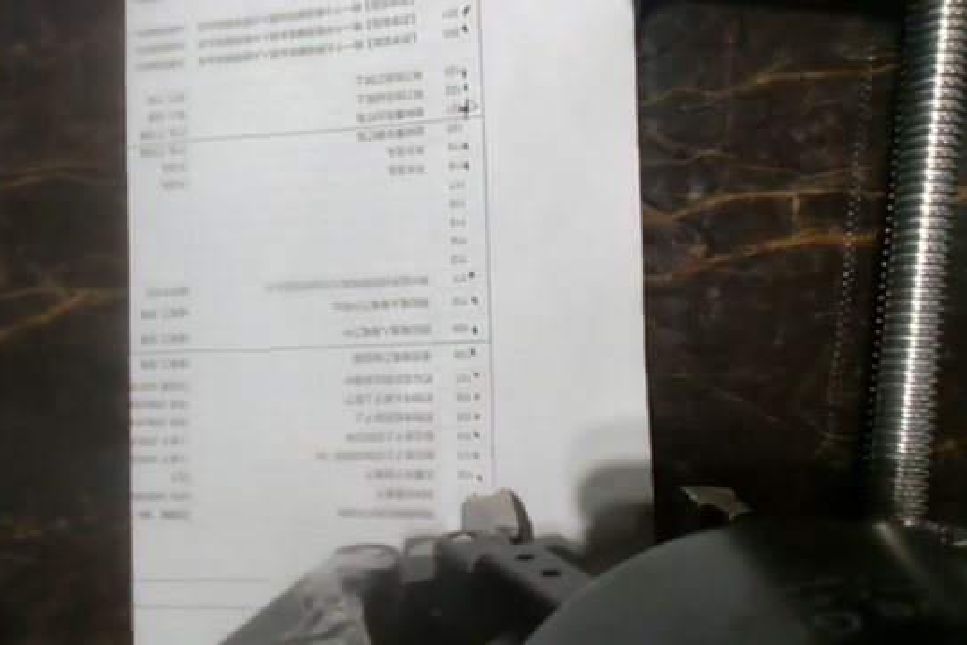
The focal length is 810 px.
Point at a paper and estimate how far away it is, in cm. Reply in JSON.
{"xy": [384, 217], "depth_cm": 23.2}
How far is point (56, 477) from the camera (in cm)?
24.7
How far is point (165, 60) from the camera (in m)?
0.246
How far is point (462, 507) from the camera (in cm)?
22.4
